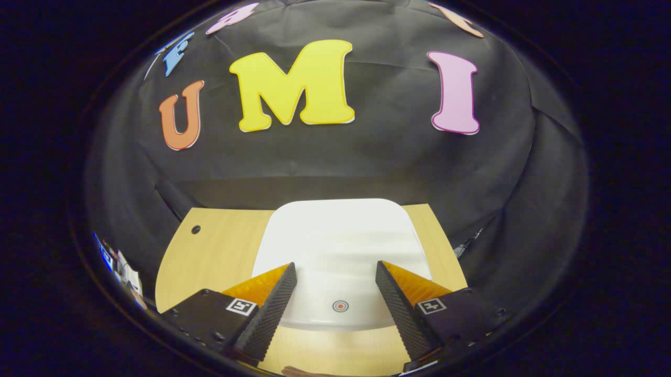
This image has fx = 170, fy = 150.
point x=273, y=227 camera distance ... 9.0 in
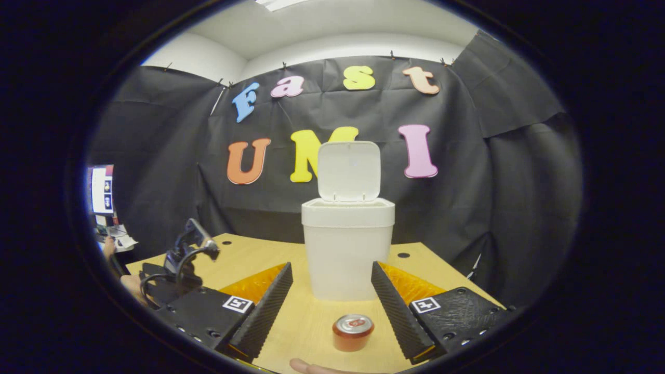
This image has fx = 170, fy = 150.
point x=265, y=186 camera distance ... 33.0 in
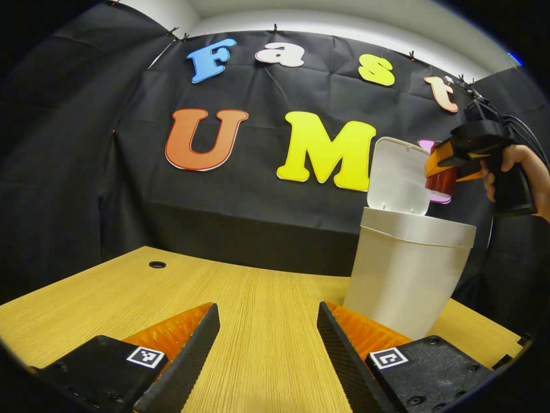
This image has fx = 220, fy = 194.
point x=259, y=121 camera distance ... 26.7 in
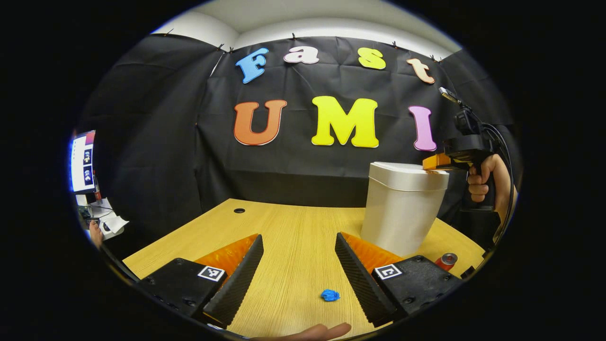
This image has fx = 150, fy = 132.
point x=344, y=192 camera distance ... 27.2 in
